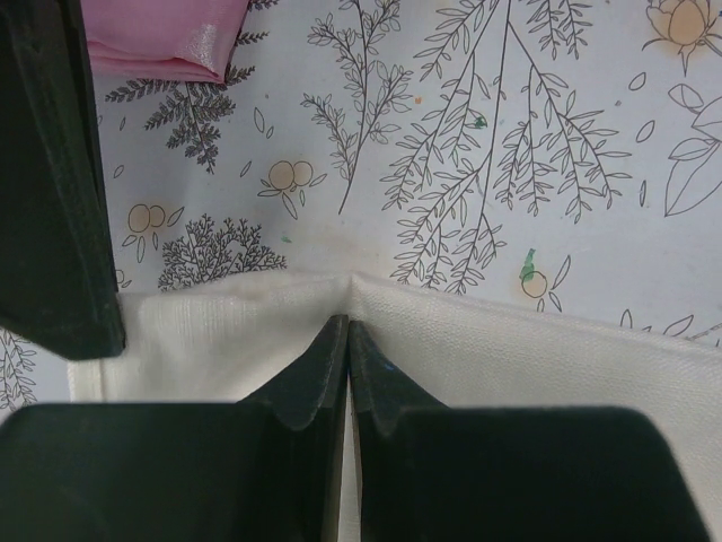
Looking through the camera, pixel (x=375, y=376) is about nine centimetres away.
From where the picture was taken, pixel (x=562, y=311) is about fourteen centimetres away.
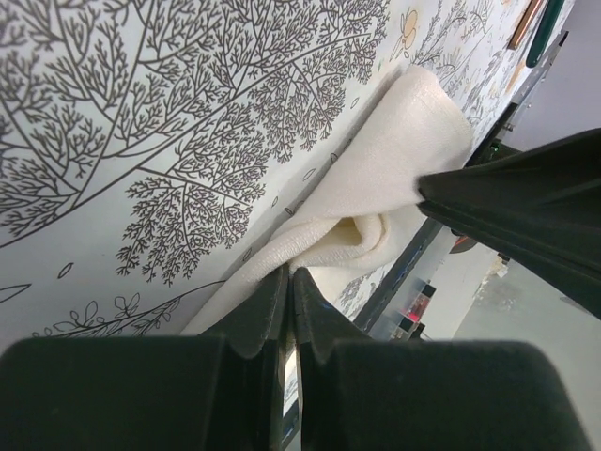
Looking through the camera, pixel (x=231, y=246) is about twelve centimetres away.
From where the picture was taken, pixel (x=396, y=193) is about fourteen centimetres away.
